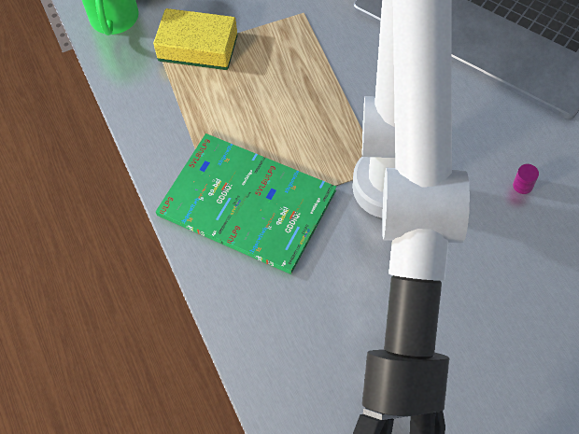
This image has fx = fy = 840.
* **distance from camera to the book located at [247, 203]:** 107.4 cm
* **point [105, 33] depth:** 117.9 cm
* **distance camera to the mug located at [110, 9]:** 118.8 cm
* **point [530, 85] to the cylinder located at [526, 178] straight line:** 16.5 cm
